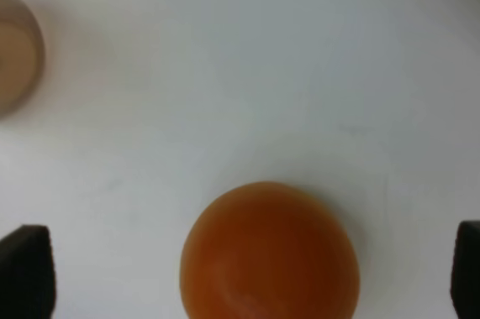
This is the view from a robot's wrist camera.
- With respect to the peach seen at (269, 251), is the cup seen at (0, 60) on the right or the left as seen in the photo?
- Left
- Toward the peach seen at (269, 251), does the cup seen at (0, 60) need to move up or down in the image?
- Down
